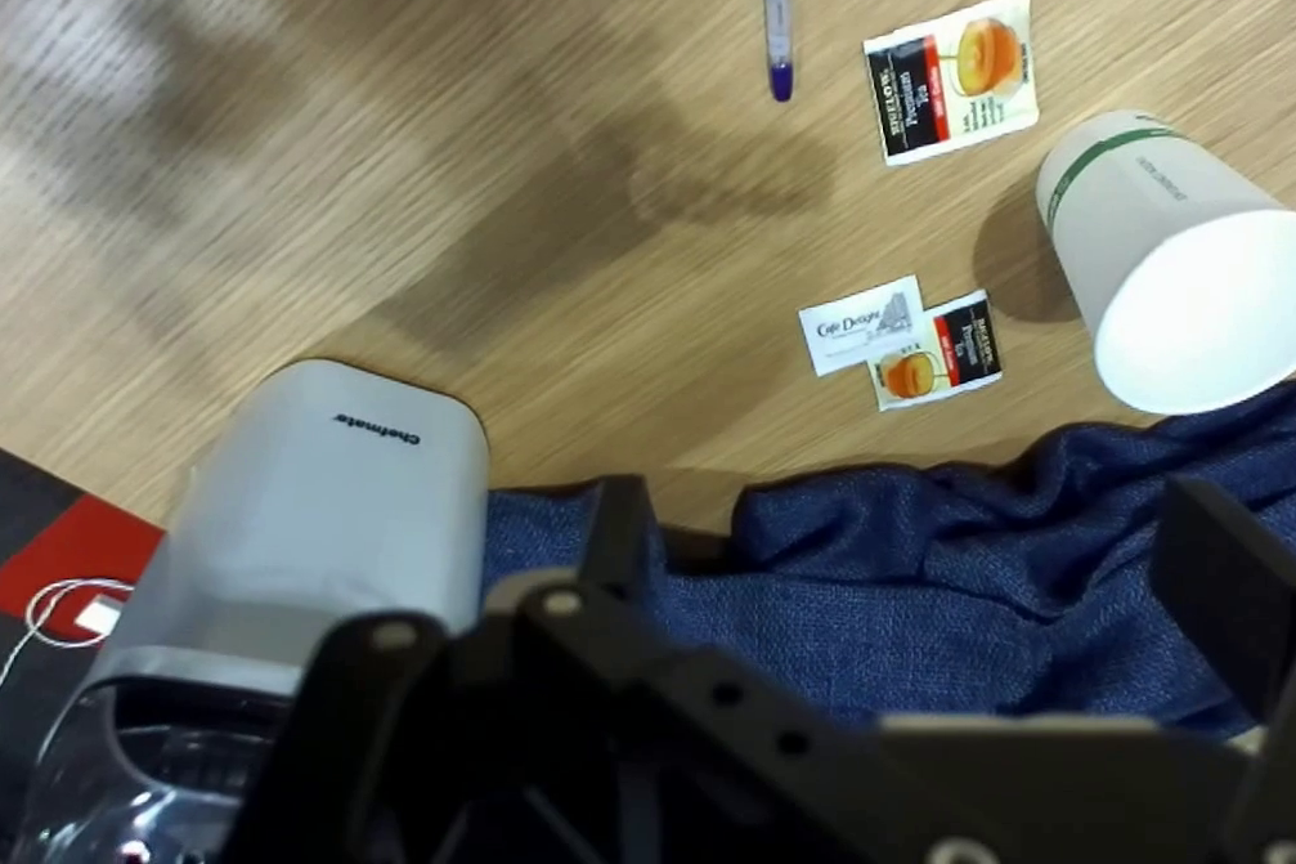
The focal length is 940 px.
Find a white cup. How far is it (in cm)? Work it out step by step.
Position in the image: (1189, 259)
Endpoints: (1103, 384), (1237, 172)
Span in the image = sqrt((1237 - 1103)^2 + (384 - 172)^2) = 251 px
Real span ≈ 8.7 cm
Distance = focal length * real span / span in the image = 940 * 8.7 / 251 = 32.6 cm
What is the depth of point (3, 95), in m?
0.351
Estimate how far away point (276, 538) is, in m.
0.354
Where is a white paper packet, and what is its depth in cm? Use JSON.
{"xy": [856, 328], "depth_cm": 44.8}
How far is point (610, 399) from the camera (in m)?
0.470
